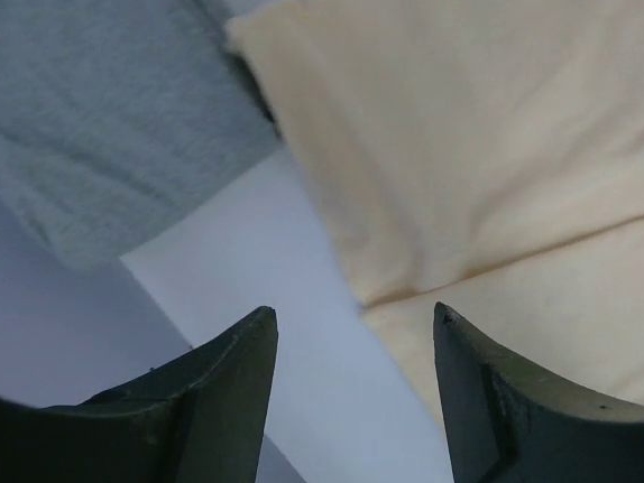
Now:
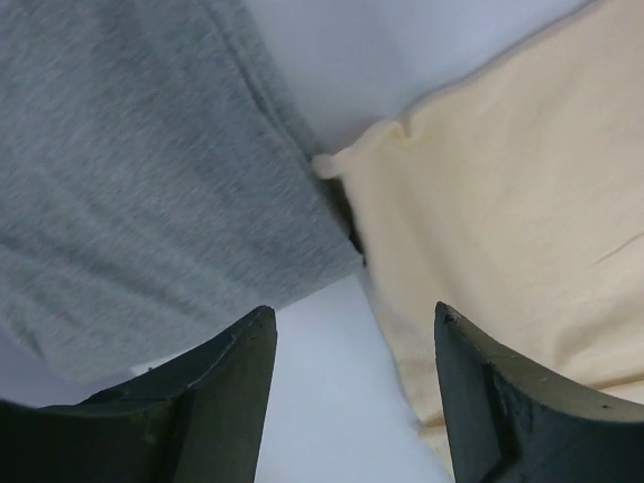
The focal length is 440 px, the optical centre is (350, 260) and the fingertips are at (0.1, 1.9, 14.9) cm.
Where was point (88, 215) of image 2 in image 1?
[67, 111]
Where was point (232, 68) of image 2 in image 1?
out of view
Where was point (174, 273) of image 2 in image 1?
[135, 158]
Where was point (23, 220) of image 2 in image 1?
[22, 119]
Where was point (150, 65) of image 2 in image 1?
out of view
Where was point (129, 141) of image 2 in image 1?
[89, 39]
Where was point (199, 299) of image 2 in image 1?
[155, 181]
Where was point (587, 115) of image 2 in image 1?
out of view
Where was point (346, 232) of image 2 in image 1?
[254, 98]
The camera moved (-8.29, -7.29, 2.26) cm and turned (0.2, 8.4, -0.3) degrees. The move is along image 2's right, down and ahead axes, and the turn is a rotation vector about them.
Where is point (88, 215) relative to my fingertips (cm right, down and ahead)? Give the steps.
In image 1: (67, 111)
Lens distortion: small
Corrected for the turn = (67, 111) rotated by (-0.2, -8.4, 0.3) degrees = (-33, 94)
Disparity in x = -33 - 88 = -121 px
Pixels from centre = -33 - 350 = -383 px
Depth = (focal length × move right - pixels from centre × move ahead) / disparity = (440 × (-8.29) - (-383) × 2.26) / (-121) = (-3647.6 - (-865.58)) / (-121) = -2782.02 / (-121) = 23.0 cm
Right of the camera ≈ -13.9 cm
Down from the camera ≈ -2.4 cm
From the fingertips = (right, down, depth) - fingertips = (-13.9, -2.4, 23.0) - (0.1, 1.9, 14.9) = (-14.0, -4.3, 8.1) cm
Between the fingers? no
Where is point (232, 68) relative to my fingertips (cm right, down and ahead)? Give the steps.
In image 1: out of view, so can't triangulate
Depth ≈ 17.9 cm
Right of the camera = (x - centre x) × depth / focal length = (232 - 350) × 17.9 / 440 = -4.8 cm
Down from the camera = (y - centre y) × depth / focal length = (68 - 260) × 17.9 / 440 = -7.8 cm
From the fingertips = (right, down, depth) - fingertips = (-4.8, -7.8, 17.9) - (0.1, 1.9, 14.9) = (-4.9, -9.7, 3.0) cm
Between the fingers? no
